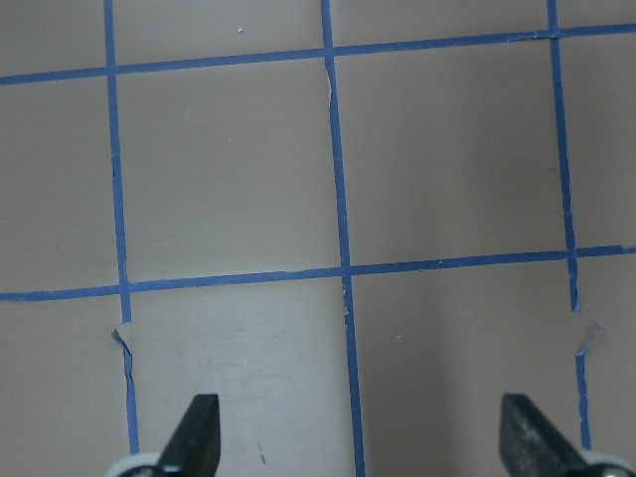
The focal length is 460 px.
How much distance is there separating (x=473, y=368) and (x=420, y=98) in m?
0.30

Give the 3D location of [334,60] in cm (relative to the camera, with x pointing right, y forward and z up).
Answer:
(1.3, 50.4, 19.5)

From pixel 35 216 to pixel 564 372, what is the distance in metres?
0.60

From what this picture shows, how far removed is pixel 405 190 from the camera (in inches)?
19.65

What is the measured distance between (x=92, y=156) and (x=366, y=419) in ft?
1.36

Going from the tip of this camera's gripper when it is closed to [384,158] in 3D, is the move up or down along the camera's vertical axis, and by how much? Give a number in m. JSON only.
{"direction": "up", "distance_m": 0.145}

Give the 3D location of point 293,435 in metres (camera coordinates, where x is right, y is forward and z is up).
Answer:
(-0.031, 0.496, -0.214)

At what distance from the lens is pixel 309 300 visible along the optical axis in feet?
1.64

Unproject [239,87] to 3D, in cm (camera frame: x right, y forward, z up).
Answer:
(-9.1, 50.5, 16.5)

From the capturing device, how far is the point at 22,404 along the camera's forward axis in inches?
19.80

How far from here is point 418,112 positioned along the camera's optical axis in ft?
1.64

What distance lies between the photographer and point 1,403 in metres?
0.50

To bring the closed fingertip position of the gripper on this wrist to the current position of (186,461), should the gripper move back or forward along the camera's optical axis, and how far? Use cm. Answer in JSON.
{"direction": "back", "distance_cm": 4.9}

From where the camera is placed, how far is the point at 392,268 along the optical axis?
0.50 m

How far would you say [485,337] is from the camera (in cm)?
49.4

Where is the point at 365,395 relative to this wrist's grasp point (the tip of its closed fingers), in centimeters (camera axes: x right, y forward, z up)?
(3.4, 33.5, -11.1)

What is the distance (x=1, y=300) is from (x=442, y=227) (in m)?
0.49

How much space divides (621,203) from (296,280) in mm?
361

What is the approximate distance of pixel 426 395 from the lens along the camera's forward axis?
1.621 ft

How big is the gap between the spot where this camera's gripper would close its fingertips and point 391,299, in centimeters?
34.2

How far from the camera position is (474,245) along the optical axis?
496mm

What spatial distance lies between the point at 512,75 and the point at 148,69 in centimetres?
39.9
